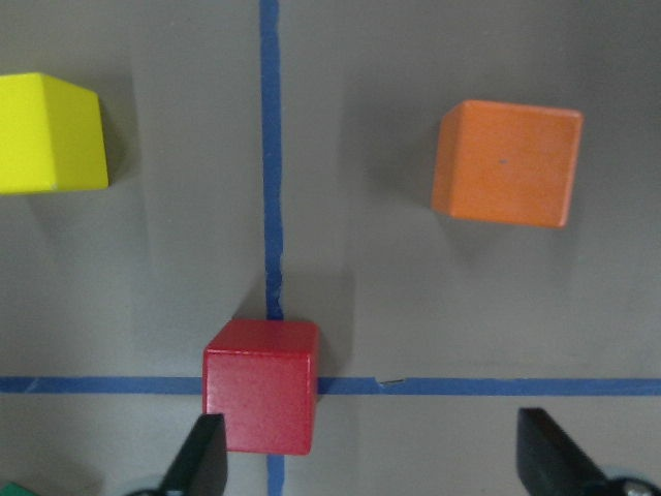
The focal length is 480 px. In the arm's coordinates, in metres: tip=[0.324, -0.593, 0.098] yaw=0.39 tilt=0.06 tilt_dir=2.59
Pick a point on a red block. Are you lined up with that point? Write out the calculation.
Red block: at (259, 384)
Where the gripper would land: (361, 342)
Offset right in the picture ~ -0.046 m
Offset up in the picture ~ -0.007 m
Picture right, in the arm's axes = (cos(yaw), sin(yaw)) = (cos(0.39), sin(0.39)) = (0.925, 0.380)
Picture up, in the arm's axes = (-sin(yaw), cos(yaw)) = (-0.380, 0.925)
Move = offset right * picture right + offset up * picture up = -0.046 * (0.925, 0.380) + (-0.007) * (-0.380, 0.925) = (-0.040, -0.024) m
Goal = tip + move = (0.324, -0.593) + (-0.040, -0.024) = (0.284, -0.617) m
Length of the move = sqrt((-0.040)**2 + (-0.024)**2) = 0.047 m
Lined up (within 0.02 m)? 0.047 >= 0.02, so no
